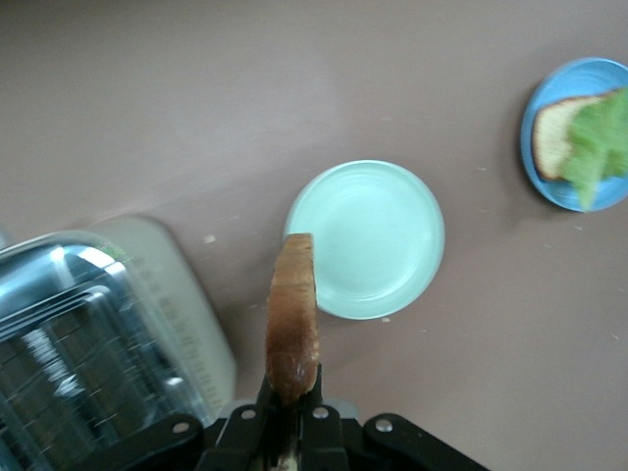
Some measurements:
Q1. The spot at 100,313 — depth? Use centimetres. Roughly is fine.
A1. 28

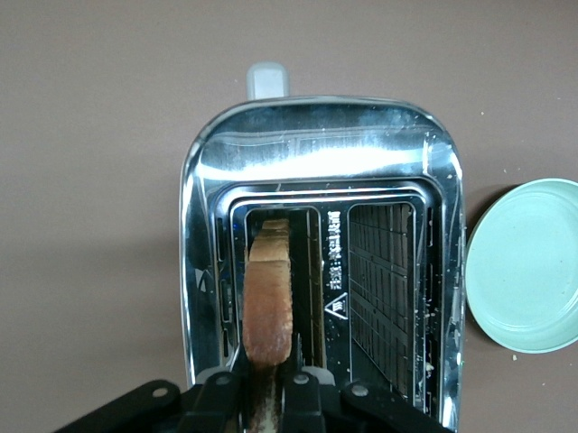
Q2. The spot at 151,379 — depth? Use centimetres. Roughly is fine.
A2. 35

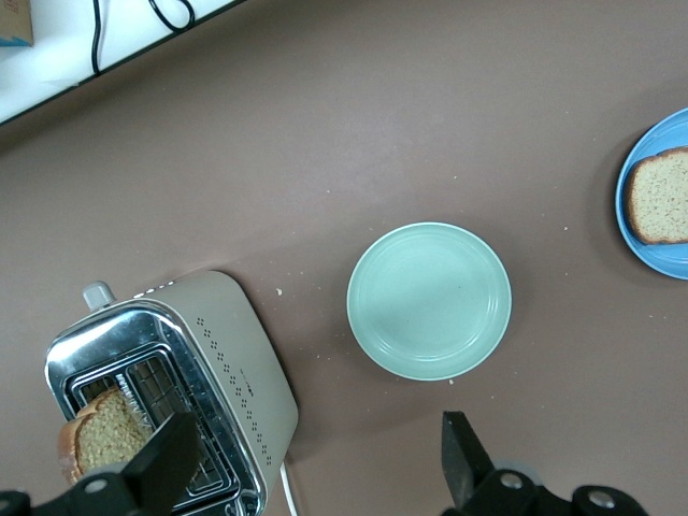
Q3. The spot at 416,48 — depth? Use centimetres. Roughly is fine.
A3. 49

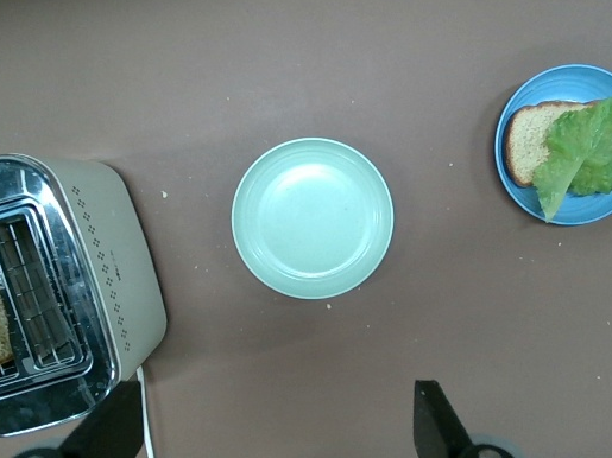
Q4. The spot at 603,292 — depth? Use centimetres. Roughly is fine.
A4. 61

